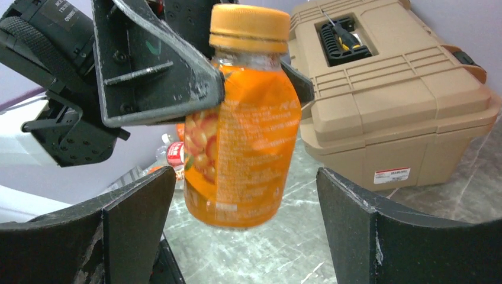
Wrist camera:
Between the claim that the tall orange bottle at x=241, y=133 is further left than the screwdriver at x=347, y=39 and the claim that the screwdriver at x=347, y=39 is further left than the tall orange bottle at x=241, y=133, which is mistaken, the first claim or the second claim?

The second claim

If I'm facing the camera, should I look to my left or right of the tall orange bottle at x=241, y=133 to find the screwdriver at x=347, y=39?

Left

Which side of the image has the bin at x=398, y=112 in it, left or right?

Right

